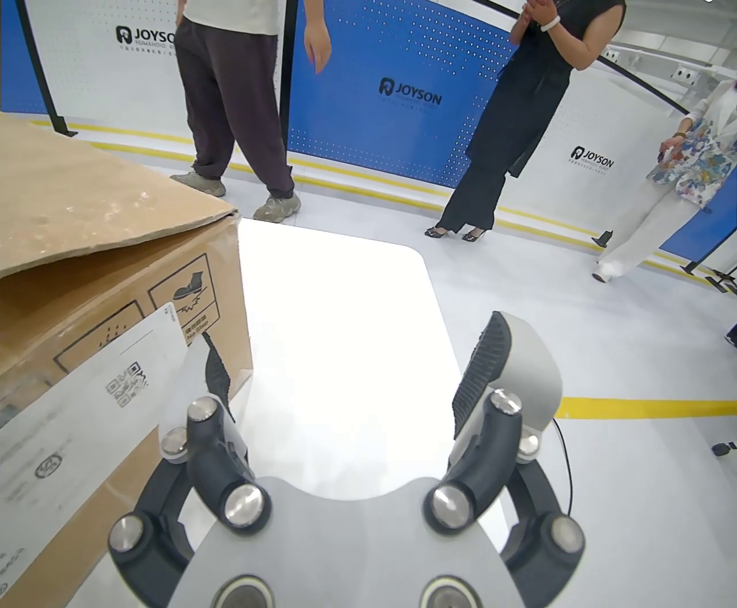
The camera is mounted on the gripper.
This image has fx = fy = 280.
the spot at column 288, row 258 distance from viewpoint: 39 centimetres
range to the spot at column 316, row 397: 26 centimetres
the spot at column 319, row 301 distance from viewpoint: 34 centimetres
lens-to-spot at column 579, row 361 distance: 129 centimetres
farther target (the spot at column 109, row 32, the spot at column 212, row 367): the spot at column 109, row 32
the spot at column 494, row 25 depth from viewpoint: 145 centimetres
